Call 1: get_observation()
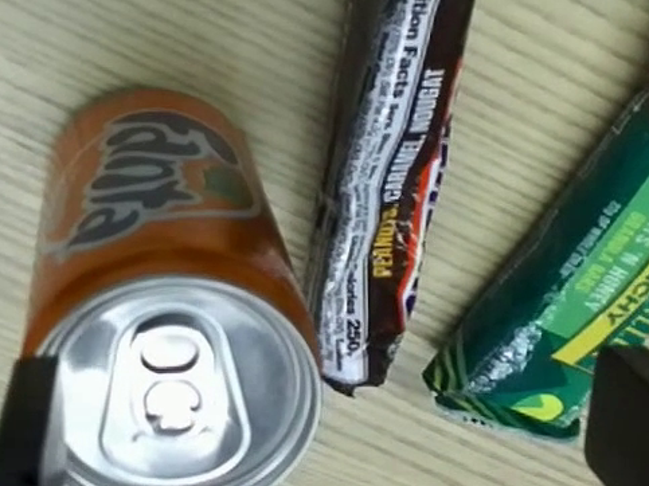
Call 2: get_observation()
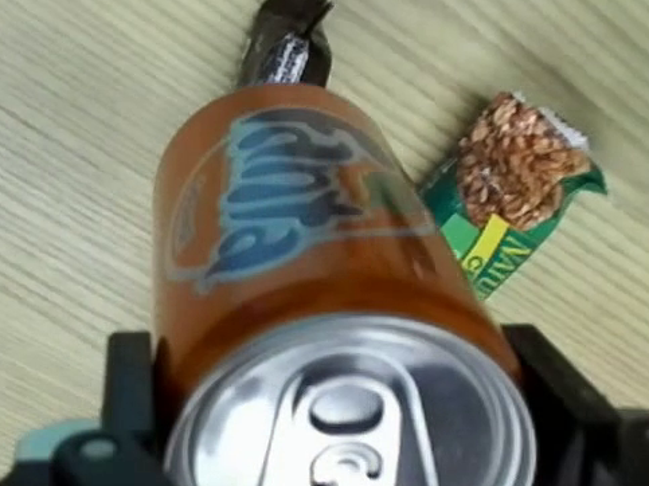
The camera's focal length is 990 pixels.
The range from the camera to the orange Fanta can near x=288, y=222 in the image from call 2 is 158 mm.
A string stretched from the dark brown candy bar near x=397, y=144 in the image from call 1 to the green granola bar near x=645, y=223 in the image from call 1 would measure 70 mm.
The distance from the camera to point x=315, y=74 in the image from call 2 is 299 mm.
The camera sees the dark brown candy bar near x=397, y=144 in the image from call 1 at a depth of 246 mm.
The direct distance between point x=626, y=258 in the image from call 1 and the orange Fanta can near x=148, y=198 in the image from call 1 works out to 139 mm.
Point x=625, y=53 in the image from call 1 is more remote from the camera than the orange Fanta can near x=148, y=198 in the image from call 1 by 84 mm.
